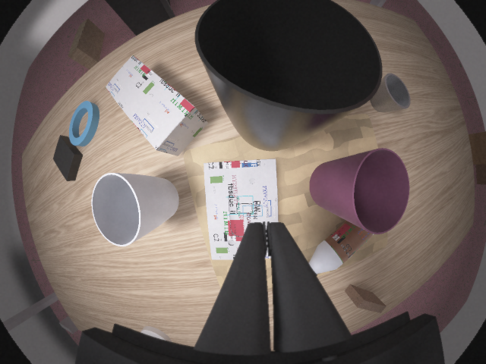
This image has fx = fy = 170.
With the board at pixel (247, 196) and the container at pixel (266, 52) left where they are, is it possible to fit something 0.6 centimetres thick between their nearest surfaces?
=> Yes.
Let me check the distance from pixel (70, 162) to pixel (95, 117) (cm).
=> 12.6 centimetres.
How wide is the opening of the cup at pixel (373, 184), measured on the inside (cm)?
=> 8.5 centimetres.
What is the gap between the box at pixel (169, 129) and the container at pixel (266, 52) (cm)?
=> 3.8 centimetres.
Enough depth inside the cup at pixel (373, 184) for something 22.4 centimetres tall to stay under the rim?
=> No.
